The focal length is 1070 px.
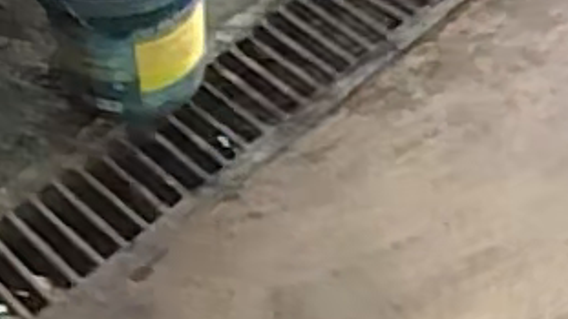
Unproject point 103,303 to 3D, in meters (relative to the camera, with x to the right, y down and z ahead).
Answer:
(-0.292, 0.234, 1.729)

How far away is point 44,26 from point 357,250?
0.76m

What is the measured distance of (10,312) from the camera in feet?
5.80

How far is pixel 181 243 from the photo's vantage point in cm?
177.4

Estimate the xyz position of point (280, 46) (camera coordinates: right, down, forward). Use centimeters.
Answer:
(-0.7, -21.7, 204.8)

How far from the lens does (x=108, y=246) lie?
1.81 metres

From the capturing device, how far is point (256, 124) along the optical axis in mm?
1991

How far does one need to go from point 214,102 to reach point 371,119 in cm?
29.2

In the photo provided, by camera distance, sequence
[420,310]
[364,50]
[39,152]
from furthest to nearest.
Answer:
[364,50]
[39,152]
[420,310]

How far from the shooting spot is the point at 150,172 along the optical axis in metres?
1.92

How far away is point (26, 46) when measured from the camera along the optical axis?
2041mm

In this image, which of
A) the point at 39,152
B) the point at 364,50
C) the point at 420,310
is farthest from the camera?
the point at 364,50

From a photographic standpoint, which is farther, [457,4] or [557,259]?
[457,4]

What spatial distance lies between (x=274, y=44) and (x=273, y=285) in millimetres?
533

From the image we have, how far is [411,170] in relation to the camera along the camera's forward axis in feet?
6.11

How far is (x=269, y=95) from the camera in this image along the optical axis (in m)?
2.01

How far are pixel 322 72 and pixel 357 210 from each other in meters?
0.36

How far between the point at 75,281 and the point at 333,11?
750 mm

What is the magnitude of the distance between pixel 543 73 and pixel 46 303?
0.99 metres

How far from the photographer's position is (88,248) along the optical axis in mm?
1811

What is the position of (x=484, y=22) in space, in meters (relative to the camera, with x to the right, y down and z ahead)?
(0.386, -0.264, 2.089)

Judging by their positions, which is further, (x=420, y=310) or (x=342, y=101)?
(x=342, y=101)
